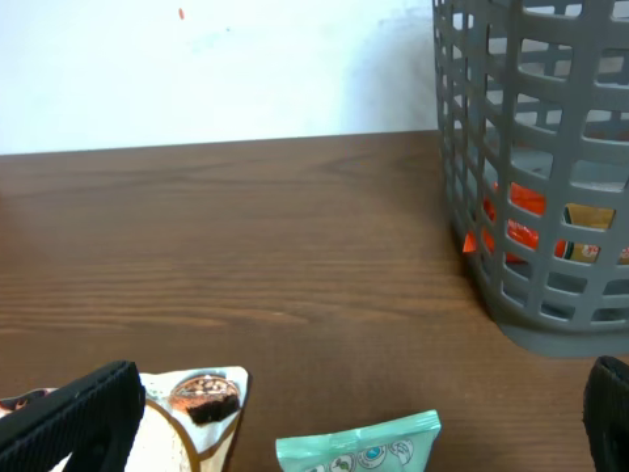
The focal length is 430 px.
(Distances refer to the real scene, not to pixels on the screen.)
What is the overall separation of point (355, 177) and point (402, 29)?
197 mm

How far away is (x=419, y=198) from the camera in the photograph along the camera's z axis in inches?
17.58

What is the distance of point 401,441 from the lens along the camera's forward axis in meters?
0.21

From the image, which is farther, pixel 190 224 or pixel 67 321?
pixel 190 224

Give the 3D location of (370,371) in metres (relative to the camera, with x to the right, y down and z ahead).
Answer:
(0.037, 0.089, 0.277)

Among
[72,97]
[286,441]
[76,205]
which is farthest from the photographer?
[72,97]

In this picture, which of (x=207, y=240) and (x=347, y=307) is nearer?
(x=347, y=307)

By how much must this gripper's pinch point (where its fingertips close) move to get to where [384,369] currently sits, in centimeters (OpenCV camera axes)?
(4.1, 5.4, 18.2)

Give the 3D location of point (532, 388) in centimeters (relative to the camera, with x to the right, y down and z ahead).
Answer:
(13.5, 9.5, 25.4)

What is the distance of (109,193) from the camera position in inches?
20.35

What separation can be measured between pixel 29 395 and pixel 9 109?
0.49 m

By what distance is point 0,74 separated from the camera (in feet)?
1.92

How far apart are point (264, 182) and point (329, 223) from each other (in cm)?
12.1

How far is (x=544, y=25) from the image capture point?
0.15 metres

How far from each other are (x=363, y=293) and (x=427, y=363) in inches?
3.19

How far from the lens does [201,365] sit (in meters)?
0.30

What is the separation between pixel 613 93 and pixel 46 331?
38.9cm

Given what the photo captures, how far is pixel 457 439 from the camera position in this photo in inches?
9.19

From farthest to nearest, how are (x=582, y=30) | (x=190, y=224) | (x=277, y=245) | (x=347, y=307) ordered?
(x=190, y=224) → (x=277, y=245) → (x=347, y=307) → (x=582, y=30)

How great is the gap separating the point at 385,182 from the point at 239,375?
28.2cm

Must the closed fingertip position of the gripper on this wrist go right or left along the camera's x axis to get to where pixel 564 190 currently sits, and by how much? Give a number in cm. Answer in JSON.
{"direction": "right", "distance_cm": 10.8}

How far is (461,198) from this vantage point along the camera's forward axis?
12.33 inches

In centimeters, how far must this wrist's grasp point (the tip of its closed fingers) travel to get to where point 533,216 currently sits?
15.6

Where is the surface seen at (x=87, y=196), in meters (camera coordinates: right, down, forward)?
(-0.268, -0.047, 0.519)

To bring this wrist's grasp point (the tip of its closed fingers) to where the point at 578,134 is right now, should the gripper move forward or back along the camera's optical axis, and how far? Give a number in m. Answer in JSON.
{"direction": "forward", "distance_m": 0.072}

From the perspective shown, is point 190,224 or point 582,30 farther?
point 190,224

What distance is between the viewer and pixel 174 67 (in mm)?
564
